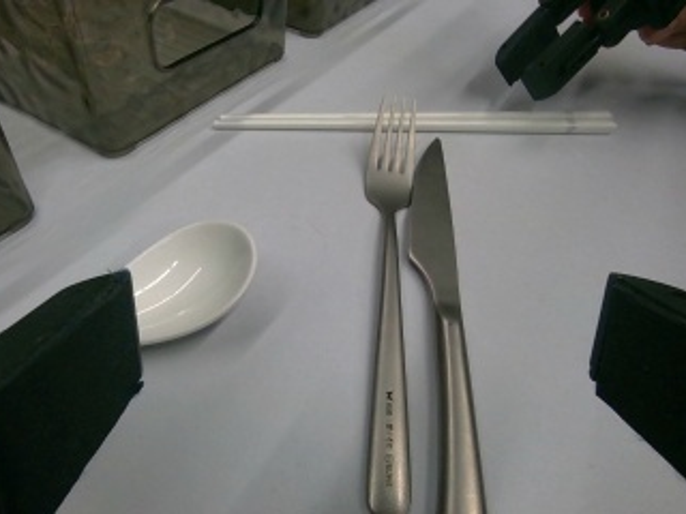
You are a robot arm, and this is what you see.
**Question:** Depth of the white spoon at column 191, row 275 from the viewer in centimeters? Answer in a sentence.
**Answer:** It's roughly 18.2 cm from the lens.

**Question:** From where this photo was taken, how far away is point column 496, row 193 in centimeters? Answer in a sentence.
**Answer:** That's 24.3 cm.

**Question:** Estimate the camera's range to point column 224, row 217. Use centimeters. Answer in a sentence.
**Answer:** It's 20.6 cm away.

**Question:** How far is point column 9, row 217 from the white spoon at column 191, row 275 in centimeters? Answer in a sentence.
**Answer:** They're about 7.6 cm apart.

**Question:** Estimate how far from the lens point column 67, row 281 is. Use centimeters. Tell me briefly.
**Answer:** Somewhere near 17.1 cm.

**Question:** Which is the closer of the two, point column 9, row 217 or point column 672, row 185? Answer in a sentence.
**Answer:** I'd say point column 9, row 217.

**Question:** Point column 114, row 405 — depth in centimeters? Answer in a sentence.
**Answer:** It's about 7.8 cm away.

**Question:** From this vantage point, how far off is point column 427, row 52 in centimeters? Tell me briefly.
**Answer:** Approximately 34.4 cm.

